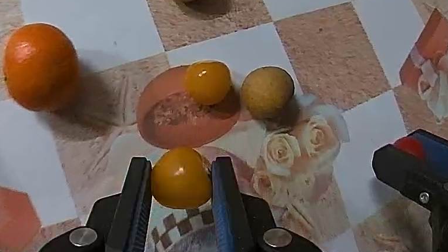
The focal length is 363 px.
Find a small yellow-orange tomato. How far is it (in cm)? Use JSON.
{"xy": [182, 177], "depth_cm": 11.5}
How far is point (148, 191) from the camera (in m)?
0.108
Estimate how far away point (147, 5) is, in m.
0.192
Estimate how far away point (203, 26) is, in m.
0.195
